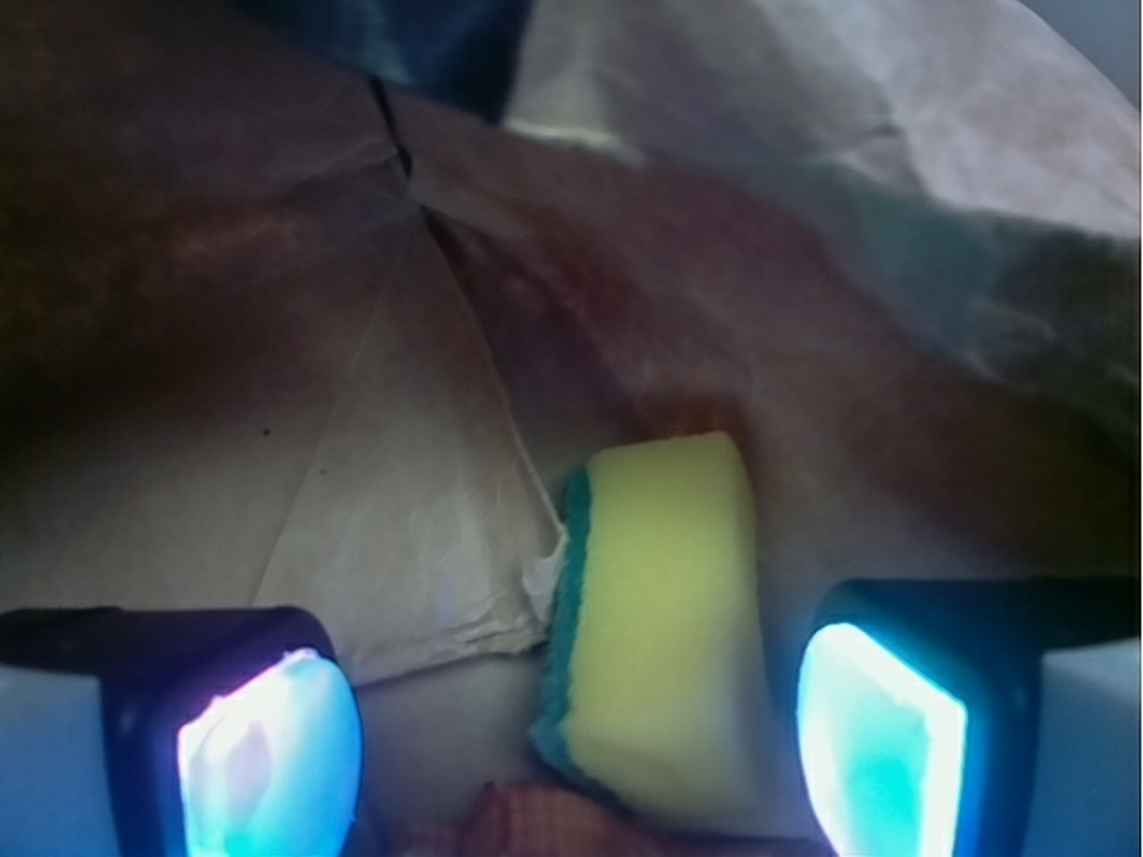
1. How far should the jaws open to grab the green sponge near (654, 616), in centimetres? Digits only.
3.1
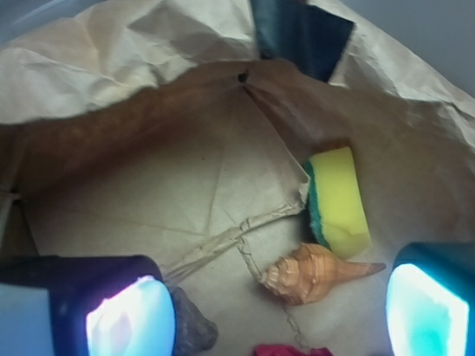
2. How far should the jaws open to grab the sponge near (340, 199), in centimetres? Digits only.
2.9
